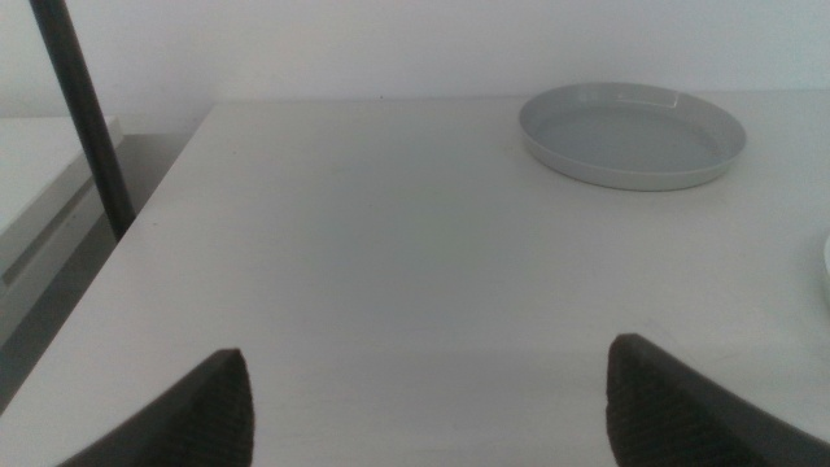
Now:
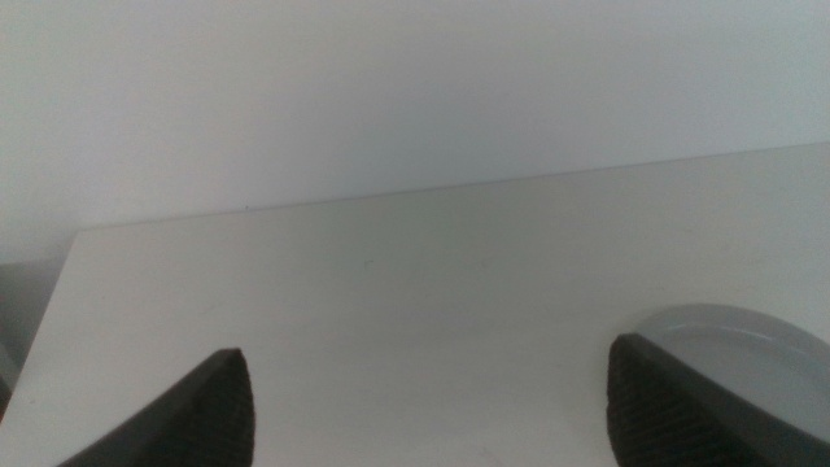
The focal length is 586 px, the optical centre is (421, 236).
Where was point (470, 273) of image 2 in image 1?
[614, 161]
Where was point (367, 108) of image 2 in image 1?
out of view
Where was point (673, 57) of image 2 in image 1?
out of view
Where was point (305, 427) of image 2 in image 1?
[423, 273]
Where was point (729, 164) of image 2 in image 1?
out of view
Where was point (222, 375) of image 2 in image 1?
on the gripper
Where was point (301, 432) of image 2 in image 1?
[418, 277]
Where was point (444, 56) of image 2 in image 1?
out of view
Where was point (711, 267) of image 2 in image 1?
out of view
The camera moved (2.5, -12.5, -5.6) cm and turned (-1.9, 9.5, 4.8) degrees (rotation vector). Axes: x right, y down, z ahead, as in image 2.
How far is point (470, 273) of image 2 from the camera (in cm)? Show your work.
Match in image 1: (614, 161)
Lens distortion: small
With the camera's turn undone = (614, 161) rotated by (1.9, -9.5, -4.8) degrees = (504, 133)
Disparity in y = 133 - 273 = -140 px
Pixels from centre = 133 - 236 = -103 px
Depth = (focal length * move down - pixels from centre * move ahead) / disparity = (586 * (-12.5) - (-103) * (-5.6)) / (-140) = (-7325 - 576.8) / (-140) = -7901.8 / (-140) = 56.4 cm
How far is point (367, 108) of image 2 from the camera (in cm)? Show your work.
Match in image 1: out of view, so can't triangulate
Depth by eye: about 61.7 cm
